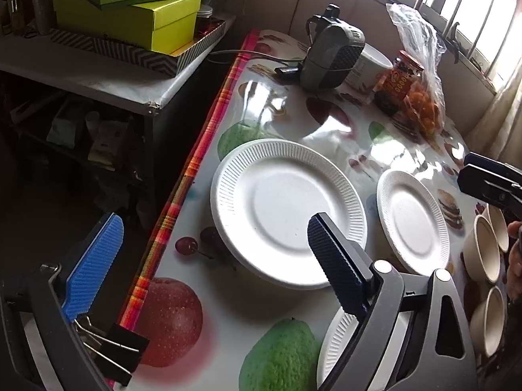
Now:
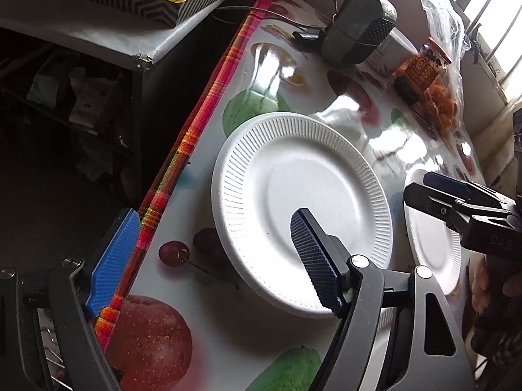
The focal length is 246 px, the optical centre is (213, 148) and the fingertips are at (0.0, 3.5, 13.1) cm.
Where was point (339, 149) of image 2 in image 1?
[314, 163]
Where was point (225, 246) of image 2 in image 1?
[223, 239]
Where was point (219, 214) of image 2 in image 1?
[217, 216]
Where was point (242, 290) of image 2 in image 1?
[239, 271]
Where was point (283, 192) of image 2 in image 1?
[267, 198]
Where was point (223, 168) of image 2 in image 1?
[218, 183]
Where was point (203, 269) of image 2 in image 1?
[208, 256]
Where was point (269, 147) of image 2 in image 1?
[254, 166]
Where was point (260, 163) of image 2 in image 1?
[247, 178]
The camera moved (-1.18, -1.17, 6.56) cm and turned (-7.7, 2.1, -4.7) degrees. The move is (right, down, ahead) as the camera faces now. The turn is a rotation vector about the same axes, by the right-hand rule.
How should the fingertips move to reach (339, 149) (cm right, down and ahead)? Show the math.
Match in image 1: (314, 163)
Lens distortion: too large to triangulate
Depth by eye ~ 21.8 cm
Right of the camera ~ 12.4 cm
Down from the camera ~ 0.2 cm
From the fingertips = (right, down, depth) - fingertips = (12.4, 0.2, 21.8) - (0.0, 3.5, 13.1) = (12.4, -3.3, 8.7) cm
Between the fingers? no
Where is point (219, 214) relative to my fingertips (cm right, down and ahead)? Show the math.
Match in image 1: (217, 216)
Lens distortion: small
Without the rotation = (217, 216) rotated by (7.7, -2.1, 4.7) degrees = (204, 181)
Shift in y = 181 - 214 = -33 px
Pixels from centre = 181 - 148 = 33 px
Depth = (focal length * move down - pixels from centre * move ahead) / shift = (246 * (-1.17) - 33 * 6.56) / (-33) = (-287.82 - 216.48) / (-33) = -504.3 / (-33) = 15.3 cm
Right of the camera ~ 0.4 cm
Down from the camera ~ 4.3 cm
From the fingertips = (right, down, depth) - fingertips = (0.4, 4.3, 15.3) - (0.0, 3.5, 13.1) = (0.4, 0.8, 2.2) cm
Between the fingers? no
